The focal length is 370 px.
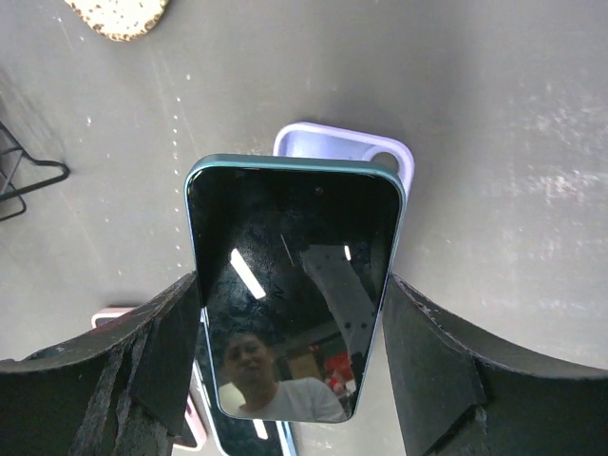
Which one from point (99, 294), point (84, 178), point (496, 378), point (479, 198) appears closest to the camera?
point (496, 378)

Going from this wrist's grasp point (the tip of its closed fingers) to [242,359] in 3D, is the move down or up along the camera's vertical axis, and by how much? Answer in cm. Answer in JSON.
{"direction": "down", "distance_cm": 3.7}

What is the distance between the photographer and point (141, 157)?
26.0cm

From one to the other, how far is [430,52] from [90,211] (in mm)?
275

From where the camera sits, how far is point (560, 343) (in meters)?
0.193

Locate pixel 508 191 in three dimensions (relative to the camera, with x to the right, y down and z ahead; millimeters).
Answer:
(98, -19, 177)

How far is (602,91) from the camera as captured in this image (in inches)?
5.93

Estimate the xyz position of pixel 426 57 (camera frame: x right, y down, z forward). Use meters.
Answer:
(0.056, -0.080, 0.171)

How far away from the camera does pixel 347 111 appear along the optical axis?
19.3 centimetres

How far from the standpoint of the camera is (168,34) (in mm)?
217

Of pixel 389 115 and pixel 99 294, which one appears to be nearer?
pixel 389 115

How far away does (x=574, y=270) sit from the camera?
0.179 metres

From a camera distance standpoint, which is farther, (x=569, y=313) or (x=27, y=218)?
(x=27, y=218)

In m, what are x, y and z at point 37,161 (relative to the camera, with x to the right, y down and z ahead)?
(-0.215, -0.057, 0.297)

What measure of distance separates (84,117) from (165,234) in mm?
102

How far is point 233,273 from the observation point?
140 millimetres

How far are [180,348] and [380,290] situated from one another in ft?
0.239

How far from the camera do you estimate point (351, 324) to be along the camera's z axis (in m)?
0.149

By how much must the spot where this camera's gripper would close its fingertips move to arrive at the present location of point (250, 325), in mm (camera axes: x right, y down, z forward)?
(-18, 19, 5)

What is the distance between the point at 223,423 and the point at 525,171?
299 mm

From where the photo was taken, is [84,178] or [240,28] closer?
[240,28]

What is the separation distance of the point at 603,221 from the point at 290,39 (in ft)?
0.569

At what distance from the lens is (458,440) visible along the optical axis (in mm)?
78

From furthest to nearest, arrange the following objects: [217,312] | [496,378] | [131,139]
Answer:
[131,139], [217,312], [496,378]

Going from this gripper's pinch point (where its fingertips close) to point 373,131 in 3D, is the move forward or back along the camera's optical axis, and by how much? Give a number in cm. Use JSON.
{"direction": "forward", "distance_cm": 4.3}

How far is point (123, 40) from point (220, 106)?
7.0 centimetres

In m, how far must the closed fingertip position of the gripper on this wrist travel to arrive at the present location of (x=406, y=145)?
0.093
